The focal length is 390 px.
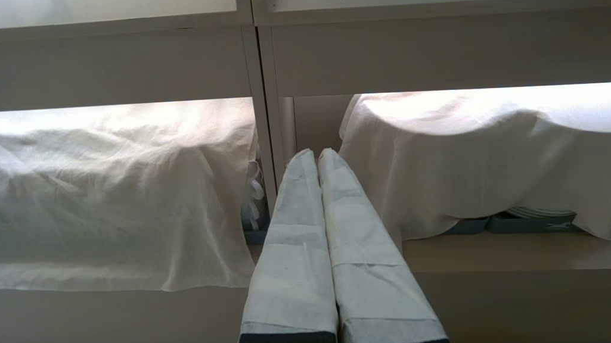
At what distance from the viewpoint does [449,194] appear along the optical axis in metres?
0.735

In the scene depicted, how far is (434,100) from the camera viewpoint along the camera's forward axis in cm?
71.5

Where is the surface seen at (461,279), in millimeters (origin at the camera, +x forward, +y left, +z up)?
(776, -301, -212)

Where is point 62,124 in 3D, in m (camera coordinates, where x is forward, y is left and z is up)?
(0.775, 0.497, 0.097)

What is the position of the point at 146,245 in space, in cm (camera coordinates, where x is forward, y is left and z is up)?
(74.9, 31.5, -14.6)

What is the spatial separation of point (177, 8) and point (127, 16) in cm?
5.5

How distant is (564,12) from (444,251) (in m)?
0.485

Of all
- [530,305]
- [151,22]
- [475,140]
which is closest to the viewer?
[151,22]

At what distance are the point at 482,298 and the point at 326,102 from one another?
52.7 cm

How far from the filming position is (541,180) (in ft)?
2.356

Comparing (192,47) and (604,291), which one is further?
(604,291)

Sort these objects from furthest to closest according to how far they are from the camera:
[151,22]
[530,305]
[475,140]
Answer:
[530,305], [475,140], [151,22]

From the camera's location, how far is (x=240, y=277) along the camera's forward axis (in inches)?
29.49

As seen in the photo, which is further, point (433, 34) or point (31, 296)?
point (31, 296)

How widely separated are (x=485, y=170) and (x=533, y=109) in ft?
0.408

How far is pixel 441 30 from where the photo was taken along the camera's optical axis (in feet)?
1.433

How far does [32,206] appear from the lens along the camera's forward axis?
2.436 feet

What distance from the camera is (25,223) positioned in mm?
757

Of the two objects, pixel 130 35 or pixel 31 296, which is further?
pixel 31 296

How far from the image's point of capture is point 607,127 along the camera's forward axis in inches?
25.83

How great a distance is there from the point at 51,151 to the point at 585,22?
2.851ft

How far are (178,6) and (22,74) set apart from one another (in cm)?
21.2

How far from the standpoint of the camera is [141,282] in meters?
0.748
